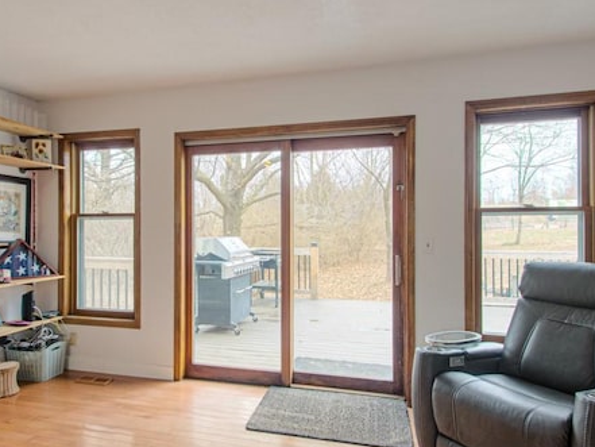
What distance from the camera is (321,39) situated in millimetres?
2954

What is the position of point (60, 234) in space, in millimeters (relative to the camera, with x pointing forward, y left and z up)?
(4007, 2347, -106)

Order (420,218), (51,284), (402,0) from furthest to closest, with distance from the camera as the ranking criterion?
1. (51,284)
2. (420,218)
3. (402,0)

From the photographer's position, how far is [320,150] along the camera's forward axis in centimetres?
372

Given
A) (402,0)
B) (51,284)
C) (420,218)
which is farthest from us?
(51,284)

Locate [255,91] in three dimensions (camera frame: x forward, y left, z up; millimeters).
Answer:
(3685, 372, 1144)

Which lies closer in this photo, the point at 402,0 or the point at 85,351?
the point at 402,0

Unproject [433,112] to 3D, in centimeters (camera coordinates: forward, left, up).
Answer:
(338, -104, 85)

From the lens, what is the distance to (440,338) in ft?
9.36

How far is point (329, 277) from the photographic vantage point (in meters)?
3.72

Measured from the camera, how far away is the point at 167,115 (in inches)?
151

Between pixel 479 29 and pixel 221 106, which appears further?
pixel 221 106

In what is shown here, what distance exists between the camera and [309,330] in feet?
12.3

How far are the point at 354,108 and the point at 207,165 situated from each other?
142 cm

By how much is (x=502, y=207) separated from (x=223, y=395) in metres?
2.68

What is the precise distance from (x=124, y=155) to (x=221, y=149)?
3.30ft

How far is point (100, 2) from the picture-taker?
236 centimetres

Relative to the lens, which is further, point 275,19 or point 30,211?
point 30,211

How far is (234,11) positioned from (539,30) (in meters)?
2.01

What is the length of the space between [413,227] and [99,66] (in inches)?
110

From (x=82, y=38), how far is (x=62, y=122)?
5.09 ft

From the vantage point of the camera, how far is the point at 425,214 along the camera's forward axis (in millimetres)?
3371

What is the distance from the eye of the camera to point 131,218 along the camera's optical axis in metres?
4.00
